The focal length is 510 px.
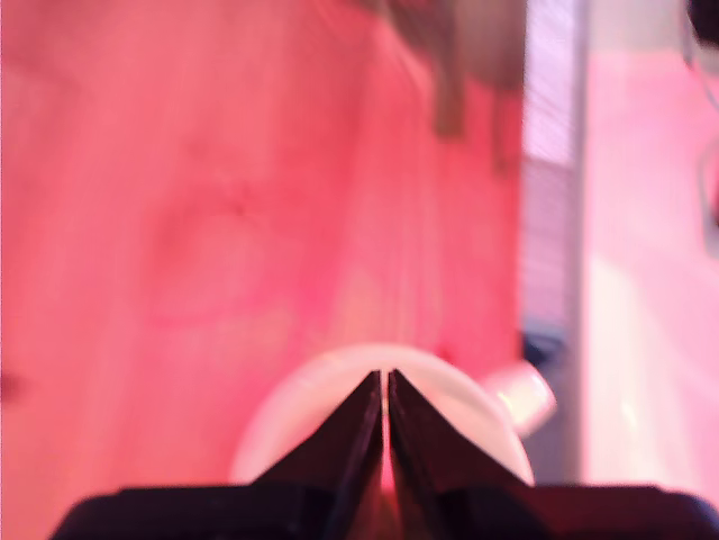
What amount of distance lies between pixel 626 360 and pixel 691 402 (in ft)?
0.112

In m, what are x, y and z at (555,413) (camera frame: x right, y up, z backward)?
(0.088, -0.064, -0.230)

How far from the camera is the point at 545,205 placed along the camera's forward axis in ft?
0.864

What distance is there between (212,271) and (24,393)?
0.091 m

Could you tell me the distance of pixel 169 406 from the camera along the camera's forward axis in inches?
8.56

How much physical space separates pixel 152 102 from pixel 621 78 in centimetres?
25.6

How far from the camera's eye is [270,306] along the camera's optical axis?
235 mm

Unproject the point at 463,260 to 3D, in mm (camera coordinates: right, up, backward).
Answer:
(52, 5, -250)

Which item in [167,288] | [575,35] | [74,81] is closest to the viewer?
[167,288]

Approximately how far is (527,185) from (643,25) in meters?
0.135

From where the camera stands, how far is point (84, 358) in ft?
0.722

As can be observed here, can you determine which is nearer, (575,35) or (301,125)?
(301,125)

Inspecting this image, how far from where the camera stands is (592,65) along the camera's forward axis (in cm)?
29.1

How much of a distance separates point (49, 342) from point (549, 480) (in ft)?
0.729

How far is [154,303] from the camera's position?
9.06 inches

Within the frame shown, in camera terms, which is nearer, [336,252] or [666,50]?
[336,252]

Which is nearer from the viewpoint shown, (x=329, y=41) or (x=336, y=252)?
(x=336, y=252)

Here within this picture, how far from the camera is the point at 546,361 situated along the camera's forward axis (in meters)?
0.237

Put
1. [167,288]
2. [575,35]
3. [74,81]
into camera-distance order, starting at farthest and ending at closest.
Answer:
[575,35]
[74,81]
[167,288]

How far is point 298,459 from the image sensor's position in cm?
8.8

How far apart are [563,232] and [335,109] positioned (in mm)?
134

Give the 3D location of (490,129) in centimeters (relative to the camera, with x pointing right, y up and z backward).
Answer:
(7.1, 7.5, -27.5)

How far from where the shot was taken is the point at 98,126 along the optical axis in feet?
0.830
